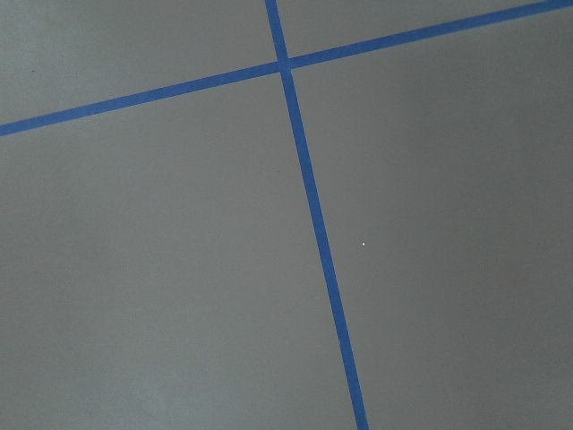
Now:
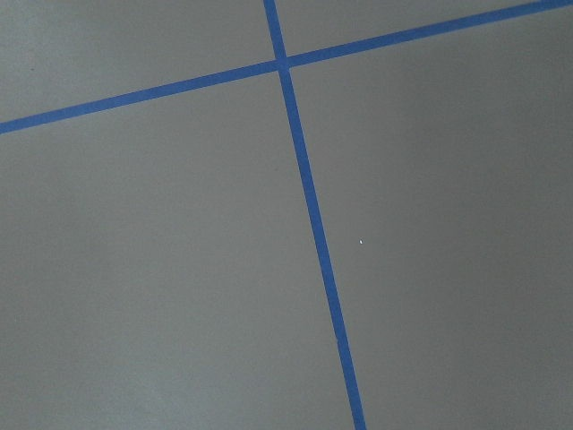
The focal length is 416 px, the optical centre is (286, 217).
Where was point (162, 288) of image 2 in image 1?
[164, 290]
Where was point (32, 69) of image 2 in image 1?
[33, 71]
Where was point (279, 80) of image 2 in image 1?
[281, 81]
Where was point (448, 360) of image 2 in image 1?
[451, 362]
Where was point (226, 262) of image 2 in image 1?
[229, 265]
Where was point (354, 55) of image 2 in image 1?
[356, 56]
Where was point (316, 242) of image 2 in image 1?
[318, 244]
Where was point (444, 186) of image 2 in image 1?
[447, 188]
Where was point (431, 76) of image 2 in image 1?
[434, 77]
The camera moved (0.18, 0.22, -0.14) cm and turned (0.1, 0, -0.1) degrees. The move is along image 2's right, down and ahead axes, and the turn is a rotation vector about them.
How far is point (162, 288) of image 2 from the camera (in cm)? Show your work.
In image 1: (164, 290)
Lens distortion: small
Without the rotation = (164, 290) rotated by (-0.1, 0, 0.1) degrees = (164, 291)
Disparity in y = 291 - 288 = 3 px, too small to triangulate
Estimated depth ≈ 38.3 cm
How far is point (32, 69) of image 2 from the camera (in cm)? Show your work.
In image 1: (33, 71)
Lens distortion: small
Without the rotation = (33, 71) rotated by (-0.1, 0, 0.1) degrees = (33, 71)
Disparity in y = 71 - 69 = 2 px, too small to triangulate
Estimated depth ≈ 38.5 cm
